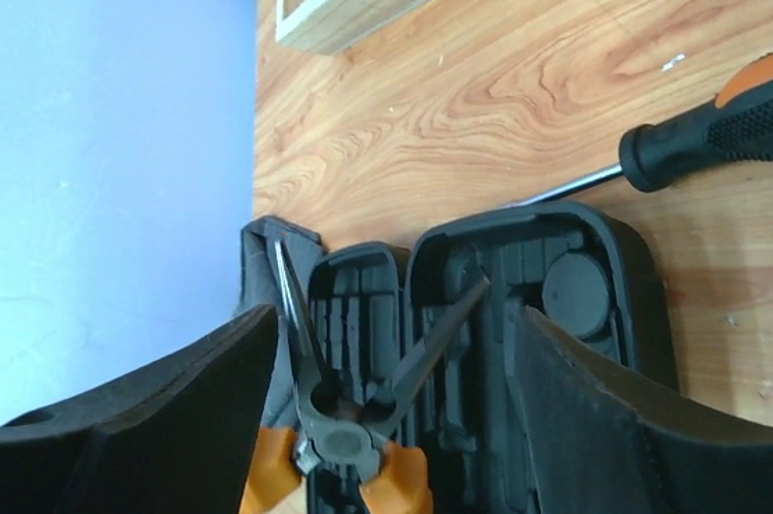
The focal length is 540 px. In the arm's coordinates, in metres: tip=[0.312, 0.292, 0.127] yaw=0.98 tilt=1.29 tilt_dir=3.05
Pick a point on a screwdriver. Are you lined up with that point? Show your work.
Screwdriver: at (755, 121)
Where the gripper would land if lowered vertically: (619, 322)
Offset right in the picture ≈ 0.057 m
Offset up in the picture ≈ 0.056 m
Picture right, in the arm's axes = (cos(yaw), sin(yaw)) = (cos(0.98), sin(0.98)) = (0.557, 0.830)
Picture up, in the arm's axes = (-sin(yaw), cos(yaw)) = (-0.830, 0.557)
Move = offset right × picture right + offset up × picture up = 0.057 × (0.557, 0.830) + 0.056 × (-0.830, 0.557) = (-0.015, 0.079) m
New position = tip + move = (0.312, 0.292) + (-0.015, 0.079) = (0.297, 0.371) m
Distance to move = √((-0.015)² + 0.079²) = 0.080 m
Lined up (within 0.02 m)? 0.080 ≥ 0.02, so no
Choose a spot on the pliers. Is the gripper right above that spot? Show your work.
Pliers: at (345, 434)
Where the gripper would land if lowered vertically: (619, 322)
Offset right in the picture ≈ -0.001 m
Offset up in the picture ≈ -0.029 m
Picture right, in the arm's axes = (cos(yaw), sin(yaw)) = (cos(0.98), sin(0.98)) = (0.557, 0.830)
Picture up, in the arm's axes = (-sin(yaw), cos(yaw)) = (-0.830, 0.557)
Move = offset right × picture right + offset up × picture up = -0.001 × (0.557, 0.830) + (-0.029) × (-0.830, 0.557) = (0.024, -0.017) m
New position = tip + move = (0.312, 0.292) + (0.024, -0.017) = (0.336, 0.275) m
Distance to move = √(0.024² + (-0.017)²) = 0.029 m
Lined up (within 0.02 m)? 0.029 ≥ 0.02, so no
